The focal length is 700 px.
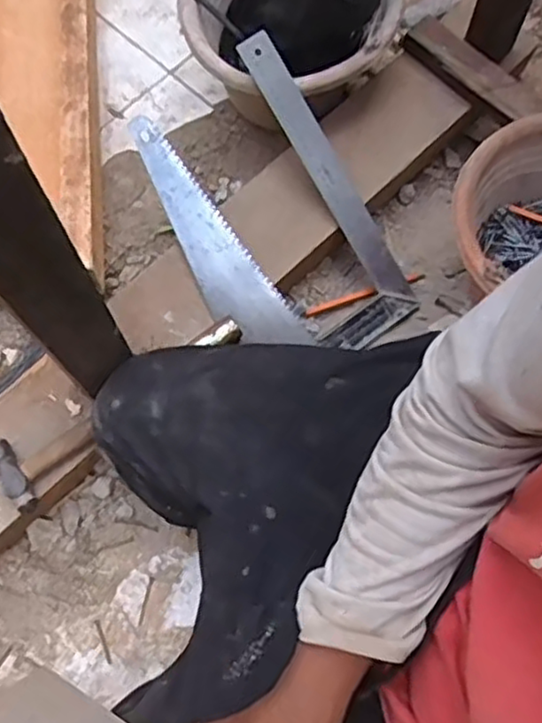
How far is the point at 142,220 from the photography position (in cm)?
90.6

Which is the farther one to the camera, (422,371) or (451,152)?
(451,152)

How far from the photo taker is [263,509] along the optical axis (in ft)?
1.786

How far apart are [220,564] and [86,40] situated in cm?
69.3

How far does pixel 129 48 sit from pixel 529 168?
1.856ft

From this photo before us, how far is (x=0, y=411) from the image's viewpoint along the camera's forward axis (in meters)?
0.745

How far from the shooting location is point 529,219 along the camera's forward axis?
0.811 metres

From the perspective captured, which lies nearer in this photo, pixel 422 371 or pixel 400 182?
pixel 422 371

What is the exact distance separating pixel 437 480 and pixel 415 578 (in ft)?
0.193

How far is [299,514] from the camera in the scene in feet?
1.772

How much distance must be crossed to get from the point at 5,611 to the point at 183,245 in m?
0.438

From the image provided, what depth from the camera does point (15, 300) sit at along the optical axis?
0.488 m

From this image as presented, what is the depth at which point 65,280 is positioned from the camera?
51.8 centimetres

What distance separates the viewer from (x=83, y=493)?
0.767m

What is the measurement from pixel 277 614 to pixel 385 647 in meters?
0.167

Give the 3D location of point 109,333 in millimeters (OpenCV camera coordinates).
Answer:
(-146, -23, 633)

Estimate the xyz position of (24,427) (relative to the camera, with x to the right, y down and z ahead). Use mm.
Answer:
(-260, 71, 735)

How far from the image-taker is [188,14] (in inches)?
31.86

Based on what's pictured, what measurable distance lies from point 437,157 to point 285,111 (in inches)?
9.35

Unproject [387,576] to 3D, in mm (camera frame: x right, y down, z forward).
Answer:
(65, 122, 392)
